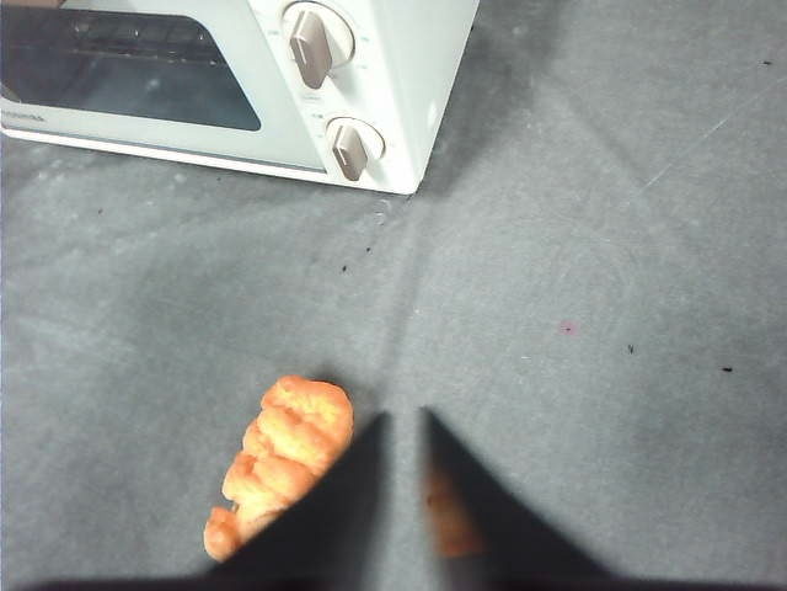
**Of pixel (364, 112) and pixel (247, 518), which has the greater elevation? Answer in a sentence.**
Of pixel (364, 112) and pixel (247, 518), pixel (364, 112) is higher.

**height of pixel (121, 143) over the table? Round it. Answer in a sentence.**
Measured up from the table, pixel (121, 143) is at 1 inch.

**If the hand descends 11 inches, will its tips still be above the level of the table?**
No

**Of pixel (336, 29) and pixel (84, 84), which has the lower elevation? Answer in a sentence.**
Of pixel (336, 29) and pixel (84, 84), pixel (84, 84) is lower.

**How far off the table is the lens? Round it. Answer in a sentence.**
The camera is 13 inches above the table.

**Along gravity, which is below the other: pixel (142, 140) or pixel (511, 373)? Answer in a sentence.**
The one that's lower is pixel (511, 373).

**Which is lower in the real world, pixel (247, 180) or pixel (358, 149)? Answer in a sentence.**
The one that's lower is pixel (247, 180).

